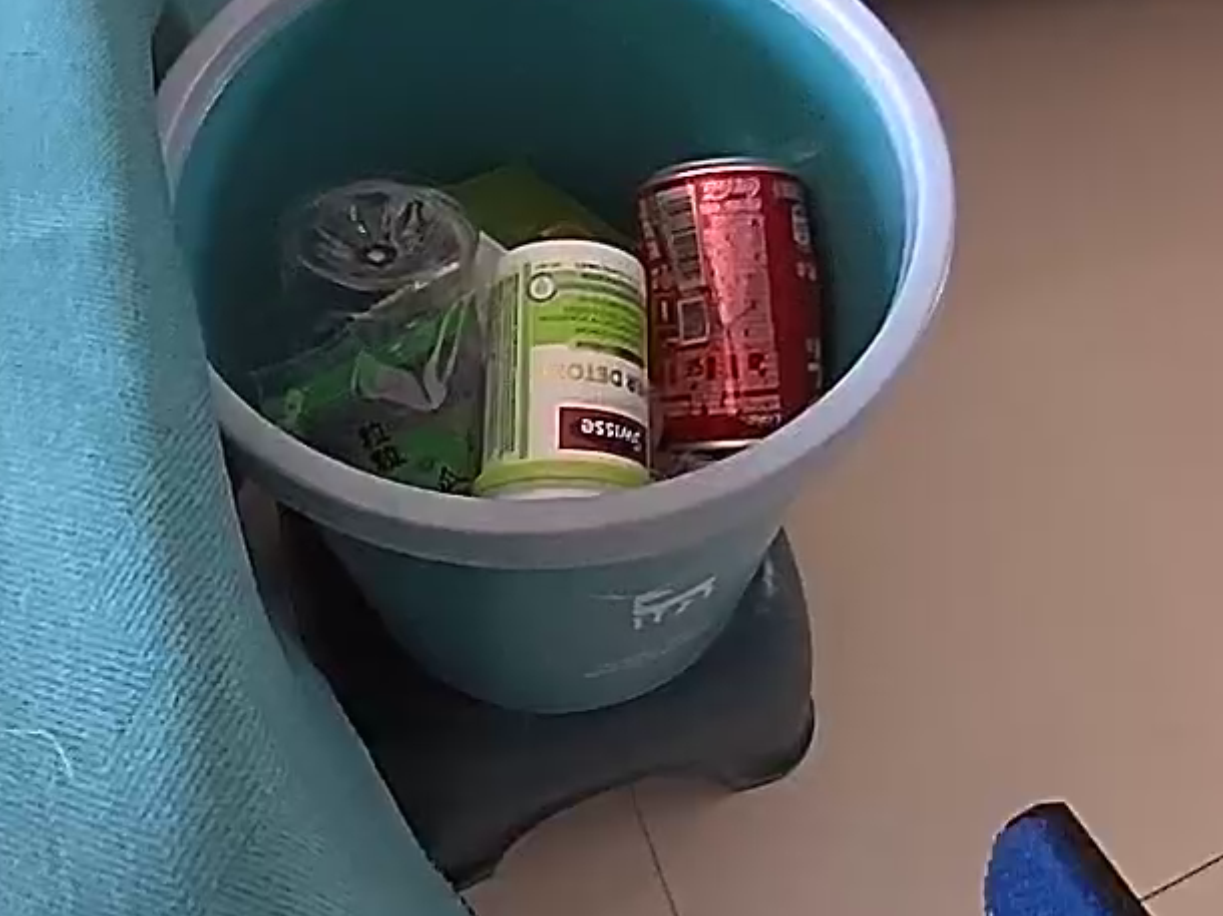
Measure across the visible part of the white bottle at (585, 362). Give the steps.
Actual size ≈ 4.9 cm
Opposite edges: (482, 366), (648, 361)
Size in pixels = √((648 − 482)² + (366 − 361)²) = 166 px
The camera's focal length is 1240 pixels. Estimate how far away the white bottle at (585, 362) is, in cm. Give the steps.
Depth = focal length × actual size / size in pixels = 1240 × 4.9 / 166 = 36.6 cm
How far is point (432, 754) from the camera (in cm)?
54.4
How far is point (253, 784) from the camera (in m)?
0.213
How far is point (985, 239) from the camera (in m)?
0.811
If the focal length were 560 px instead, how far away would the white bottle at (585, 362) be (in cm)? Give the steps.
Depth = focal length × actual size / size in pixels = 560 × 4.9 / 166 = 16.5 cm
